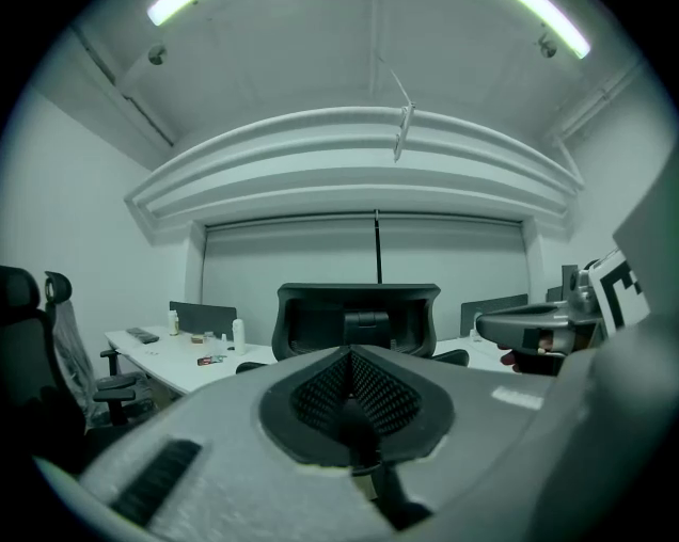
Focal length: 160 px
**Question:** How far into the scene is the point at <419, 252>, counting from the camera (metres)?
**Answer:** 1.21

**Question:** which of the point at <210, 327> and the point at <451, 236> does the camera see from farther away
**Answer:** point at <451, 236>

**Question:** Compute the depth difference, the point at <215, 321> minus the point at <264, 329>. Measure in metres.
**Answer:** -0.27

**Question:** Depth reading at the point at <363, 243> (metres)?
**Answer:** 1.25

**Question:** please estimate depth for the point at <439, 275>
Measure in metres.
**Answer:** 1.18

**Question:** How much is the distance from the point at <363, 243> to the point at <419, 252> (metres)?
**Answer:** 0.46

